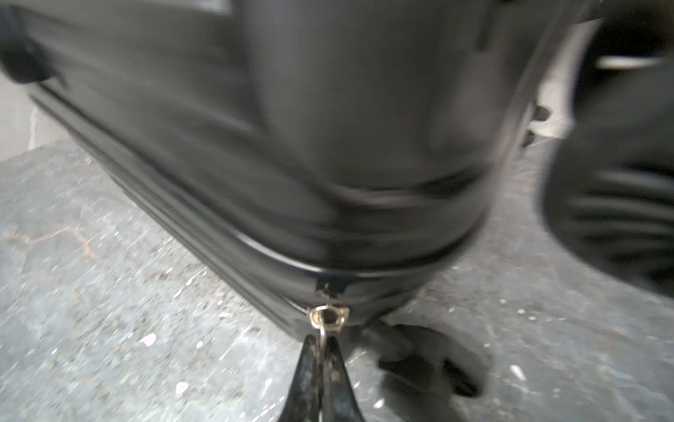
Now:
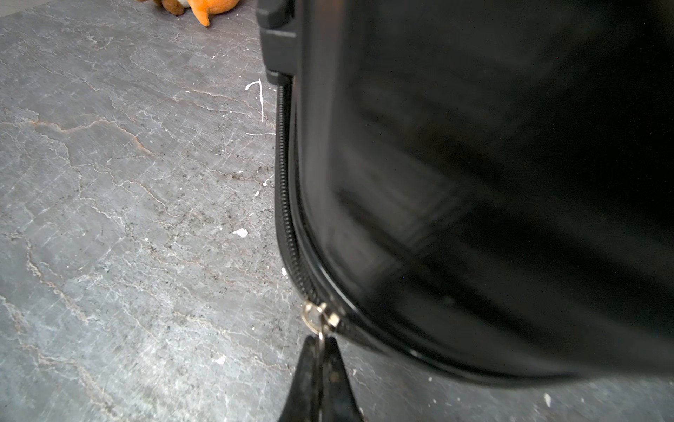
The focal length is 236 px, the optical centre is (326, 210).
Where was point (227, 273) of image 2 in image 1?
[119, 391]
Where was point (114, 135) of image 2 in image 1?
[70, 242]
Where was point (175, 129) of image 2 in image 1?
[124, 232]
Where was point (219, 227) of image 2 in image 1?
[129, 334]
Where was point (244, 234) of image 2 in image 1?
[151, 342]
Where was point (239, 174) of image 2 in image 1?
[167, 273]
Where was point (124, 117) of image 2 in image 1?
[85, 225]
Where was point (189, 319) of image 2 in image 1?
out of view
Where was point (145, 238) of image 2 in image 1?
[53, 351]
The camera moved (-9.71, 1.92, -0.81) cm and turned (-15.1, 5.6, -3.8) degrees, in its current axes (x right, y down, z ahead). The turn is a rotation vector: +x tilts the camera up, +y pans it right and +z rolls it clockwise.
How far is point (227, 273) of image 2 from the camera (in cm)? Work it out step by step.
In image 1: (119, 391)
Lens distortion: small, but non-square pixels can throw off triangulation
Depth ≈ 19.1 cm
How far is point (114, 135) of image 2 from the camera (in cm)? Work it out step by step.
In image 1: (70, 242)
Lens distortion: small
With the camera's turn undone = (70, 242) rotated by (15.1, -5.6, 3.8) degrees = (11, 159)
Disparity in x = 11 − 114 = -103 px
Pixels from centre = 11 − 326 = -315 px
Depth = (focal length × move right − pixels from centre × move ahead) ÷ disparity = (236 × (-9.71) − (-315) × (-0.81)) ÷ (-103) = (-2291.56 − 255.15) ÷ (-103) = -2546.71 ÷ (-103) = 24.7 cm
